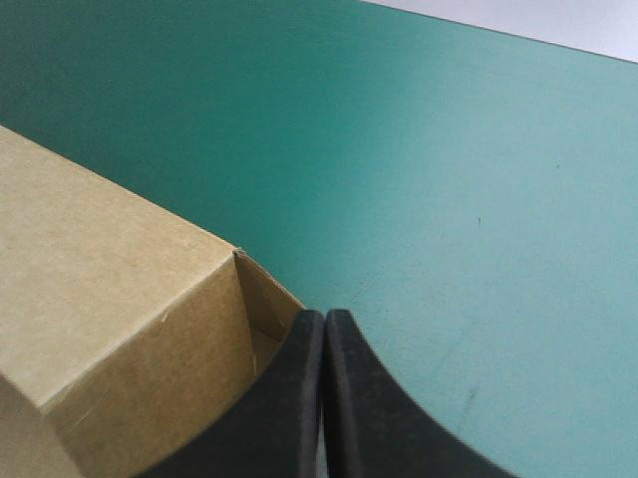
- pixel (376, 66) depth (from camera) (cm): 52
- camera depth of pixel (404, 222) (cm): 44
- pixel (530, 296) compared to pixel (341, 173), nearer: pixel (530, 296)
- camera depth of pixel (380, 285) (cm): 42
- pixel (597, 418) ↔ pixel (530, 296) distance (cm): 10
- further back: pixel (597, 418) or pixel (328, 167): pixel (328, 167)
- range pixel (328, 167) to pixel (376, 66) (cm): 13
